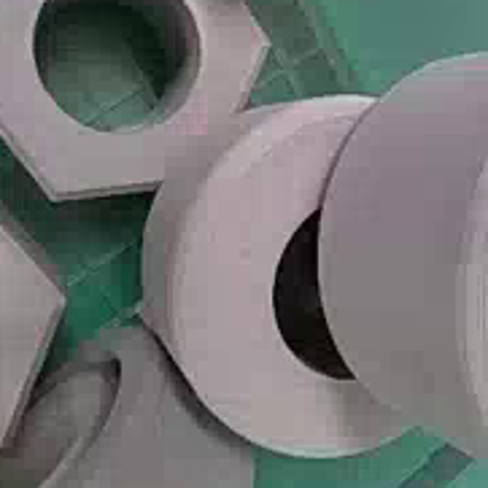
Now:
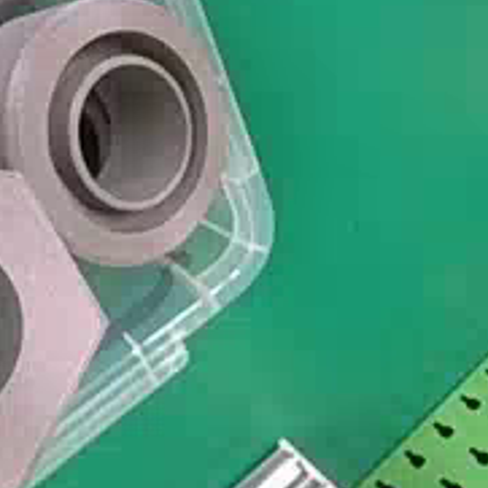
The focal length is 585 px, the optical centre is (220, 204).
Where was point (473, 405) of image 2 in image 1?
out of view
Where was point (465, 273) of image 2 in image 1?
out of view
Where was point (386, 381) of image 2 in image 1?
out of view
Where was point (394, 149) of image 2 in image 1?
out of view
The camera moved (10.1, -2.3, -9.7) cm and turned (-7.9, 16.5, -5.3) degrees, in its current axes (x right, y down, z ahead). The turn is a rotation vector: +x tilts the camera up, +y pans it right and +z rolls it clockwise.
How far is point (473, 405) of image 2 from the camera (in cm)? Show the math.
Same point in image 1: out of view, so can't triangulate
Estimated depth ≈ 70.3 cm
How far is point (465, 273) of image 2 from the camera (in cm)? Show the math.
Same point in image 1: out of view, so can't triangulate
Estimated depth ≈ 65.9 cm
